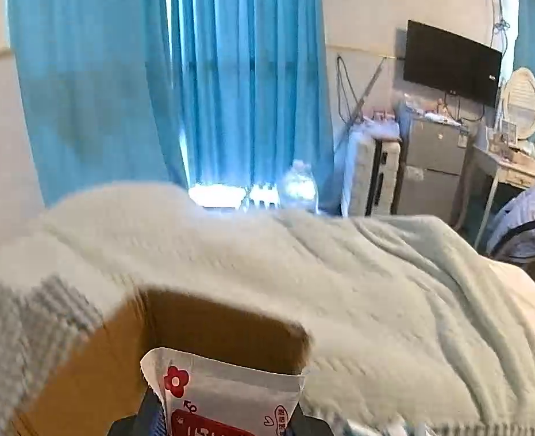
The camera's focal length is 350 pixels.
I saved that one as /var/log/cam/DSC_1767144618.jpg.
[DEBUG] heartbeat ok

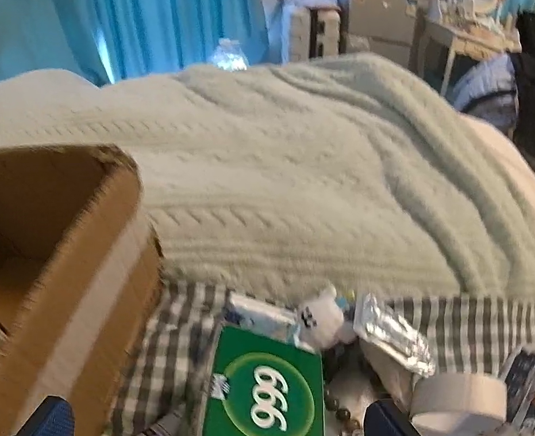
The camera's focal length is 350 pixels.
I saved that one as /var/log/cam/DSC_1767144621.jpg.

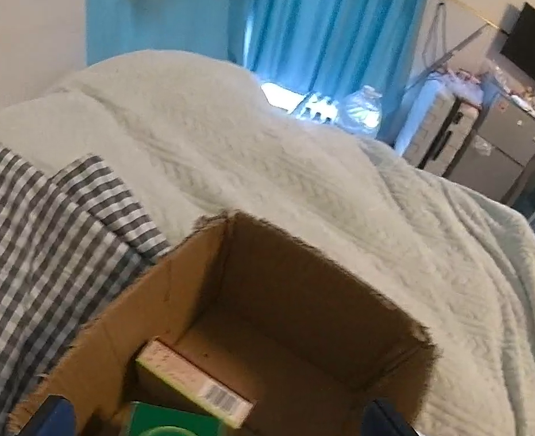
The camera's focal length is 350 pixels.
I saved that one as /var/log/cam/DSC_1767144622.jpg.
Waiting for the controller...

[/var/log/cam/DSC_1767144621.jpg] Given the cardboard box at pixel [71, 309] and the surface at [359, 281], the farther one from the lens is the surface at [359, 281].
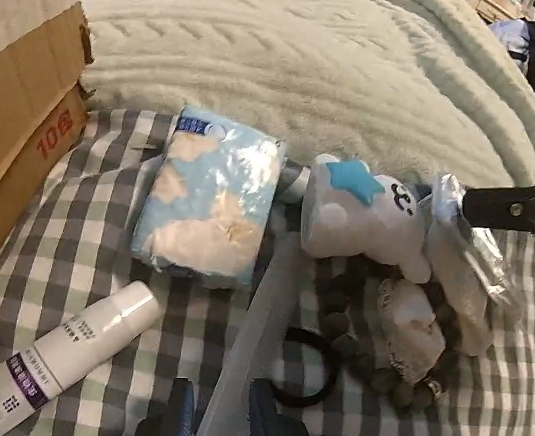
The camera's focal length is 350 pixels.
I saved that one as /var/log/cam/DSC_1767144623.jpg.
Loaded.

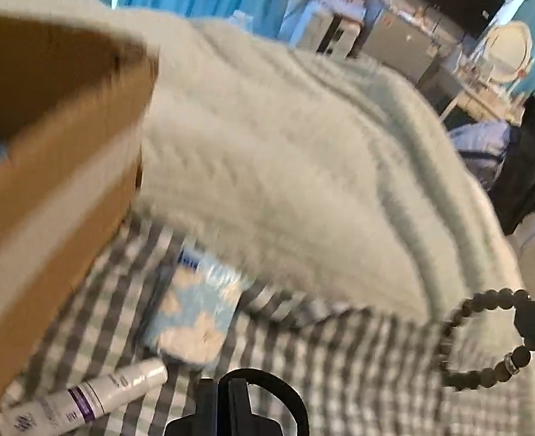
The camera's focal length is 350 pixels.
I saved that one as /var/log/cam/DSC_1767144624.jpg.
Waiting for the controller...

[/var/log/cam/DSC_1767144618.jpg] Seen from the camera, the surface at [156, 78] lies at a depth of 1564mm.
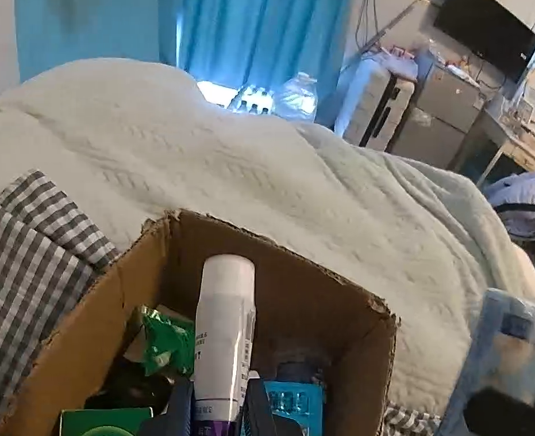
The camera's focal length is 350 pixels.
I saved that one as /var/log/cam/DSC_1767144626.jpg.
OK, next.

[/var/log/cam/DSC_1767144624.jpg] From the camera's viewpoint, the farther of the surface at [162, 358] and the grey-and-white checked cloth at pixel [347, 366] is the grey-and-white checked cloth at pixel [347, 366].
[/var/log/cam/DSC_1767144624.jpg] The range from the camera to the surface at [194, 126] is 346mm.
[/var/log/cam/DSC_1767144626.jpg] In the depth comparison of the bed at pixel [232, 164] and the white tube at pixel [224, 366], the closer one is the white tube.
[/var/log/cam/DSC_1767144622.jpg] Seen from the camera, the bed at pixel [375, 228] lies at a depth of 554mm.
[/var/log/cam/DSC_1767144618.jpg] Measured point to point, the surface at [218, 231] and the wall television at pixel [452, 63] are 1966mm apart.
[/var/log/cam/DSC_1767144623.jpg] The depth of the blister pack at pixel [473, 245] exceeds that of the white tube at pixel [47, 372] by 54mm.
